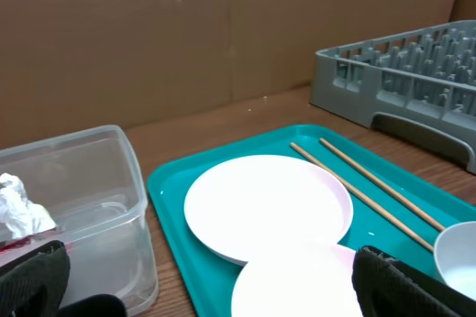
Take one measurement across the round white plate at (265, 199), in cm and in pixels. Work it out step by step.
True size: about 18.3 cm
Opposite edges: (187, 223), (343, 187)
Size in the image = sqrt((343 - 187)^2 + (223 - 187)^2) = 160 px
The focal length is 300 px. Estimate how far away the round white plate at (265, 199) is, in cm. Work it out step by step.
Depth = focal length * true size / size in the image = 300 * 18.3 / 160 = 34.3 cm
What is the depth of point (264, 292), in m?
0.230
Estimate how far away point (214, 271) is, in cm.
28.8
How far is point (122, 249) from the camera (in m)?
0.224
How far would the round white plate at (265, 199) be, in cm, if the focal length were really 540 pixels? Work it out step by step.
Depth = focal length * true size / size in the image = 540 * 18.3 / 160 = 61.8 cm
